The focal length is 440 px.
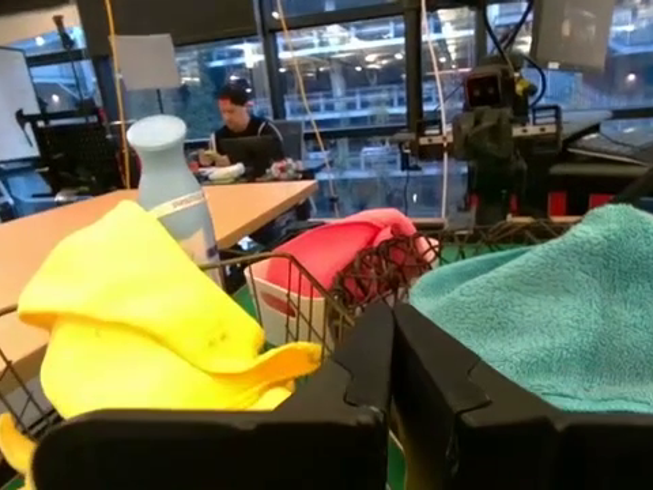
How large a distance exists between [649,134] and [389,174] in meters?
2.503

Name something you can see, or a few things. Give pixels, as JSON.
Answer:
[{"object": "person", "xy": [242, 129]}]

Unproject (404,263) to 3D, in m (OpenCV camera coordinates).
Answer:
(0.079, 0.018, 0.438)

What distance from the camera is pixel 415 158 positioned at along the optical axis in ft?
4.128

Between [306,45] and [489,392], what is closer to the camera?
[489,392]

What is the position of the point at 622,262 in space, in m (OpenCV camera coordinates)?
(0.161, 0.009, 0.229)

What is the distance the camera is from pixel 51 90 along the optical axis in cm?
381.2

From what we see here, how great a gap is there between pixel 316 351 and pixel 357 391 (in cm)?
22.1

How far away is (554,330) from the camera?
227mm

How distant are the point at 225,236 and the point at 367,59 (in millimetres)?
2961

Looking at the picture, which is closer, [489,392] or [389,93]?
[489,392]

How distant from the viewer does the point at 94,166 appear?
230.5 cm

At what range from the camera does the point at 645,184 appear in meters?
0.634

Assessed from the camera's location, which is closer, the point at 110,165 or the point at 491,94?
the point at 491,94

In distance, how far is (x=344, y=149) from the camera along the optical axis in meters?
3.586

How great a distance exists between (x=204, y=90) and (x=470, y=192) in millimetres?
3402

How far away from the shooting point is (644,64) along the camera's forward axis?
10.284ft

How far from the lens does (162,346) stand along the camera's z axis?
26.9 centimetres
